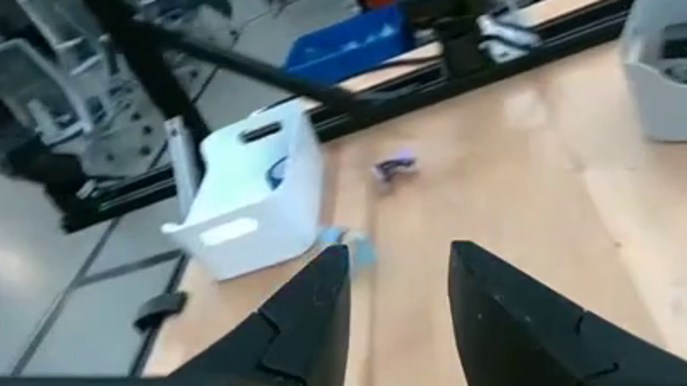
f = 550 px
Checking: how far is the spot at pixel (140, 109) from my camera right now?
148.1in.
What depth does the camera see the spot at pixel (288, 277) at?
20.7in.
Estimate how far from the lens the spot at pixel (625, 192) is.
16.8in.
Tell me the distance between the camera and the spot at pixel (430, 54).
29.8in.
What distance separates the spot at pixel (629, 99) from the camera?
20.3in.
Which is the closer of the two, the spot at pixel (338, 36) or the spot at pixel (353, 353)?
The spot at pixel (353, 353).
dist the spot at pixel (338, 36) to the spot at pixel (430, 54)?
76.5in.
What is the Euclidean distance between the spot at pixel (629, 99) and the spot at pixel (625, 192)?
5.3in.
